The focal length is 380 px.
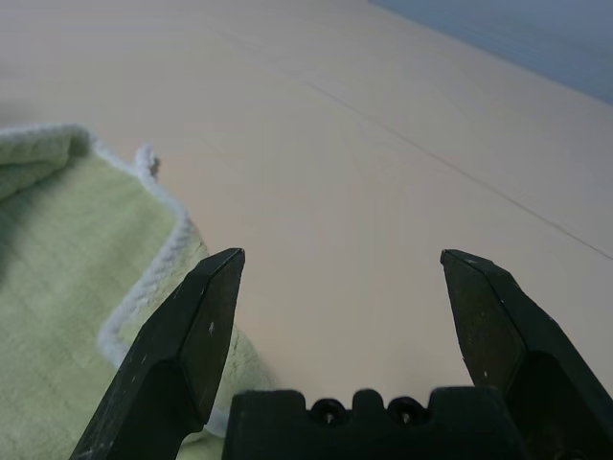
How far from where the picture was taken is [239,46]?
0.52m

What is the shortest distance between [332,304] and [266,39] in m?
0.49

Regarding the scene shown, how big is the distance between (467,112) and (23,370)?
567 millimetres

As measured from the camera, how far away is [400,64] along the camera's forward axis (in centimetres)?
63.1

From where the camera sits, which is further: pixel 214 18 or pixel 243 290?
pixel 214 18

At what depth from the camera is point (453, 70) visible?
0.69 m

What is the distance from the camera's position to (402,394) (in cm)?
19.8

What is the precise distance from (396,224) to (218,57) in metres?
0.33

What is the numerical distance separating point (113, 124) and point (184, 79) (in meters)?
0.13

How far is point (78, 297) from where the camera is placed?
0.641 ft

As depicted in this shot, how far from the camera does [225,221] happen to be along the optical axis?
0.26 metres

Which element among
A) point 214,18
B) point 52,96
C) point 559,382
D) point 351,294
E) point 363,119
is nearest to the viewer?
point 559,382

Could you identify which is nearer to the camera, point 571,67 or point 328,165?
point 328,165

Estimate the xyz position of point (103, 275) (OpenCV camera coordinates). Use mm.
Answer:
(-109, 23, 206)

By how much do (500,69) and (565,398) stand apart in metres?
0.88

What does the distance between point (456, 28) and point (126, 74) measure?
2.456 feet

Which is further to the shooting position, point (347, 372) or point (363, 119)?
point (363, 119)

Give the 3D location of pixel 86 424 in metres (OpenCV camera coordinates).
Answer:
(-0.091, 0.080, 0.158)

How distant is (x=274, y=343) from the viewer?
201mm

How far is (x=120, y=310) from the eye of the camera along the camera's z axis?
19.5cm

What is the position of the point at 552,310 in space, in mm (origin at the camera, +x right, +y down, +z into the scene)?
(183, 55, 275)

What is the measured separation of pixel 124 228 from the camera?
22.8cm

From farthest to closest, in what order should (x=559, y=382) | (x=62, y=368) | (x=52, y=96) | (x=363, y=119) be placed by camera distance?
(x=363, y=119) → (x=52, y=96) → (x=62, y=368) → (x=559, y=382)
